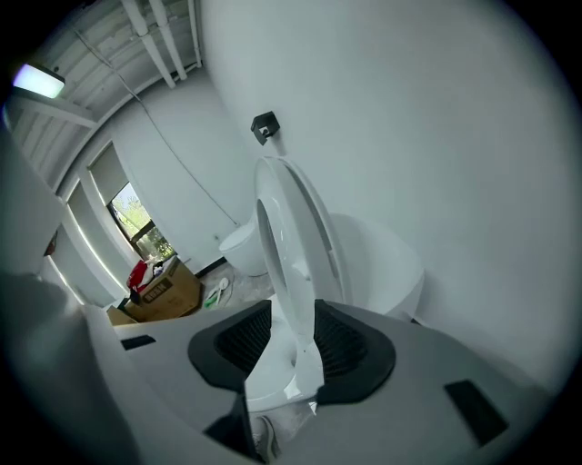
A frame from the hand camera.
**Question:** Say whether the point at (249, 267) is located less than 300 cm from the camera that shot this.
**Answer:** Yes.

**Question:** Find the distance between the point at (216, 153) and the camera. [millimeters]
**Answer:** 1449 mm.

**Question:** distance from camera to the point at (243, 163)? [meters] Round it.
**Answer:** 1.61 m.

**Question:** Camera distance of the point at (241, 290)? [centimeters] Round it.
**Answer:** 127 cm.

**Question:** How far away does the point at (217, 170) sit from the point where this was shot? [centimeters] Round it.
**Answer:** 152 cm.

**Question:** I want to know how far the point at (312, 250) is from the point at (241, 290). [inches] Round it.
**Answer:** 54 in.

